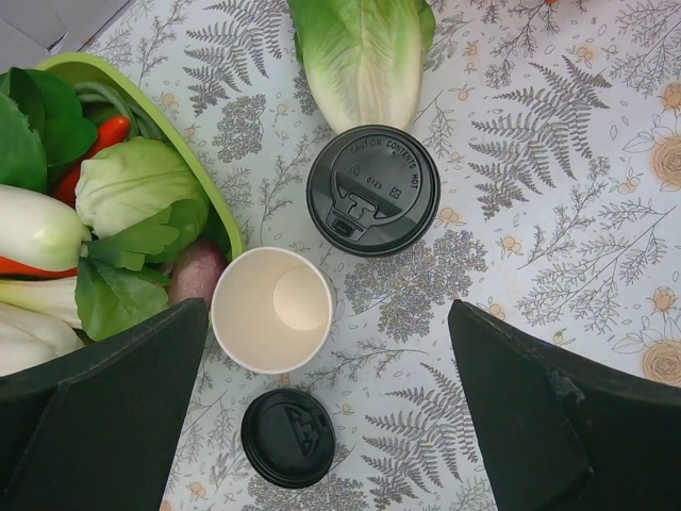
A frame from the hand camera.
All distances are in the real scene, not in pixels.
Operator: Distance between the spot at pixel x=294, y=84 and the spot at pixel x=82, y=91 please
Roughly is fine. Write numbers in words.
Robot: Nineteen centimetres.
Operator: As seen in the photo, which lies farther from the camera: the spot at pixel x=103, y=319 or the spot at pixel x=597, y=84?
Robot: The spot at pixel x=597, y=84.
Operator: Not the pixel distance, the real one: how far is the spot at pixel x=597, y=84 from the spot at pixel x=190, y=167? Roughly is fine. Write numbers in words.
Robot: Thirty-six centimetres.
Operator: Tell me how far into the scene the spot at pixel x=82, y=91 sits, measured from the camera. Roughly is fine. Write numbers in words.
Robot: Thirty-seven centimetres.
